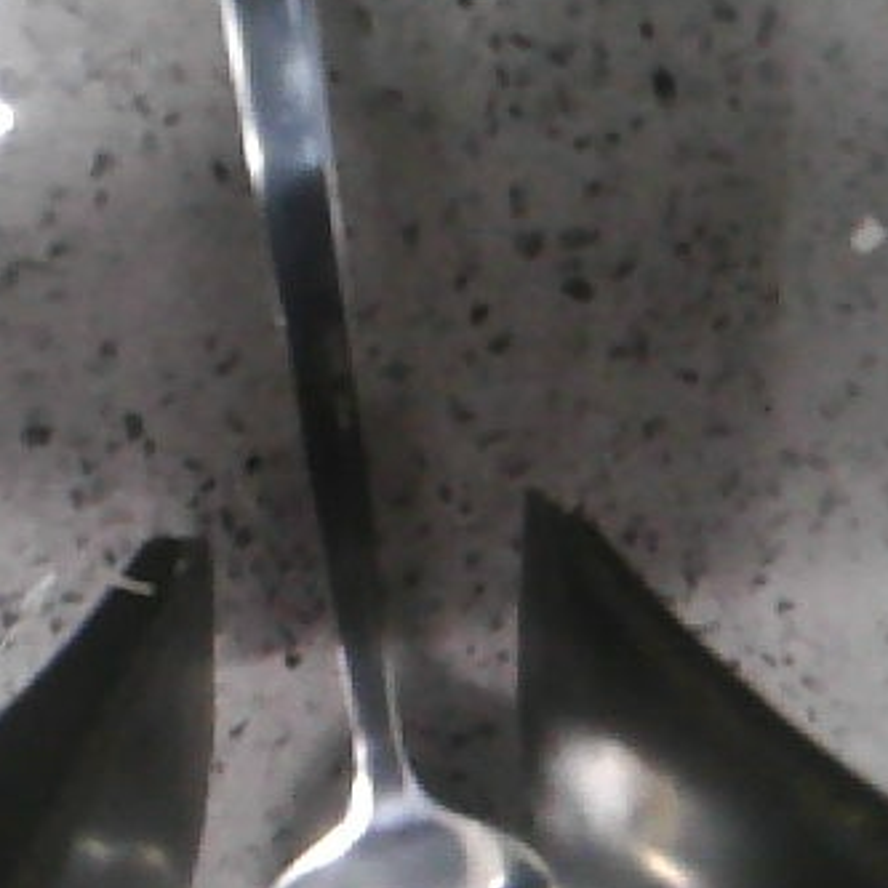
Prompt: Before approaching the spoon at (409, 870), how far must I move horizontally and vertically to be lined up?
Response: 0.3 centimeters right, 3.5 centimeters down

Prompt: How far is the spoon at (409, 870) in front of your fingers, counting only the gripper's forward direction?
Response: 0.9 centimeters

